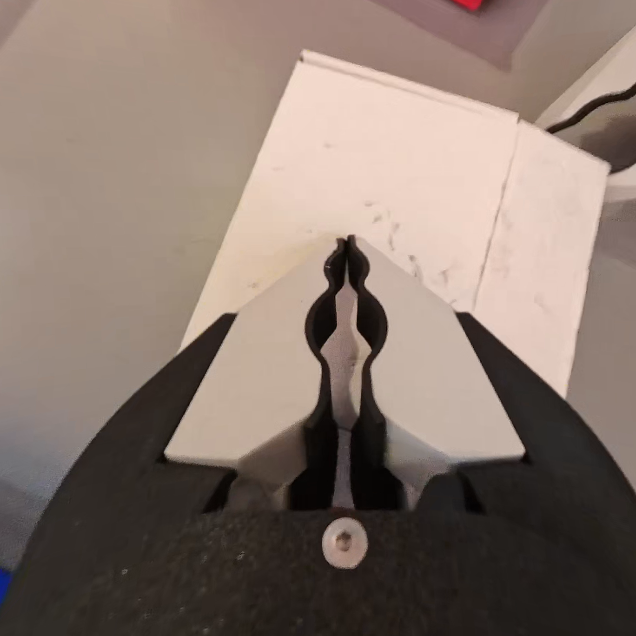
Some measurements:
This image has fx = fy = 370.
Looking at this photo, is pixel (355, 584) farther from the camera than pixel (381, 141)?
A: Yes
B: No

B

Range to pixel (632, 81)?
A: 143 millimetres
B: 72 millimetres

A

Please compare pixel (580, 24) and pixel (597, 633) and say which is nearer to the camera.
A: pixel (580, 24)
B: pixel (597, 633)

B

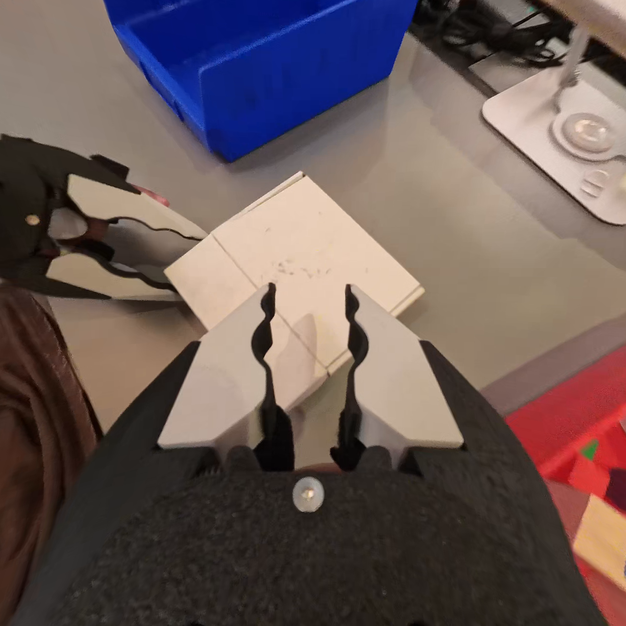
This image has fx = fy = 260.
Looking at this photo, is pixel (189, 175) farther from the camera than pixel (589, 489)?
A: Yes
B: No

A

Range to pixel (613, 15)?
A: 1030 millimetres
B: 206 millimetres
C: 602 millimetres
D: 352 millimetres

B

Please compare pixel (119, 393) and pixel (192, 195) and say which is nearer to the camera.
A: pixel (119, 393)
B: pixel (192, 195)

A

